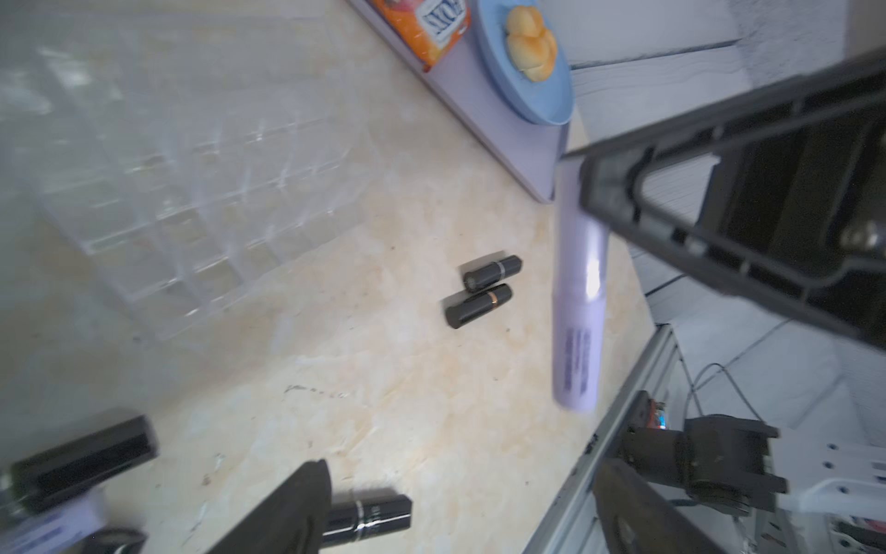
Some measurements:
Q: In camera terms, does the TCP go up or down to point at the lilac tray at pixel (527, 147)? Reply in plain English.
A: Shift up, then it points at the lilac tray.
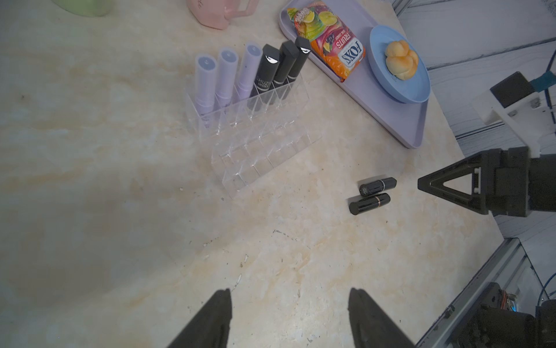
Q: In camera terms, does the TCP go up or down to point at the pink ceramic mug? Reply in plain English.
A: Shift up, then it points at the pink ceramic mug.
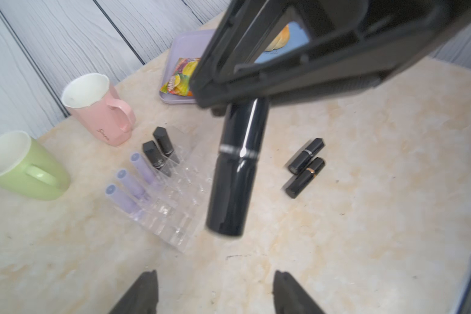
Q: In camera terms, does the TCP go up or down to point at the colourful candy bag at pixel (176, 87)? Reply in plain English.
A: Shift up, then it points at the colourful candy bag.
